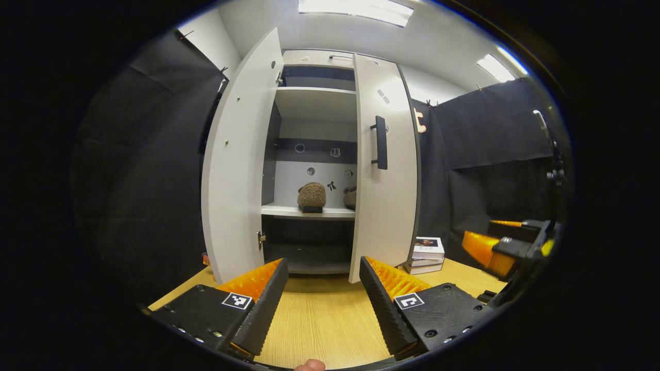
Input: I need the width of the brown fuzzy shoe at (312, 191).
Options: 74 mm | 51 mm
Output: 74 mm
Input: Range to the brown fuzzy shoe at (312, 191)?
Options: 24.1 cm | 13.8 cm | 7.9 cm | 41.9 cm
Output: 41.9 cm
